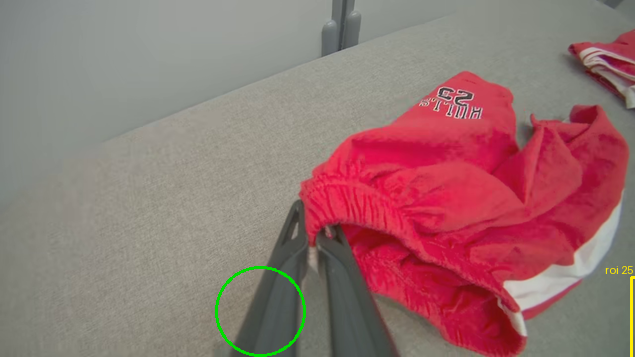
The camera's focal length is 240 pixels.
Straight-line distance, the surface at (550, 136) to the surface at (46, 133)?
roughly 31 in
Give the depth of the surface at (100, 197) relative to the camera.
roughly 10 in
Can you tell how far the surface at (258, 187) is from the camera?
roughly 10 in
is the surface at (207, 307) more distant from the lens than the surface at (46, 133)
no
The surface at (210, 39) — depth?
roughly 19 in
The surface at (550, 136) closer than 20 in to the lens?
yes
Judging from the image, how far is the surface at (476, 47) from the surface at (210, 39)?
roughly 18 in
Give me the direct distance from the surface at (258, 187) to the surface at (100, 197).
roughly 7 in
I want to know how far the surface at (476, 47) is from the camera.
roughly 13 in
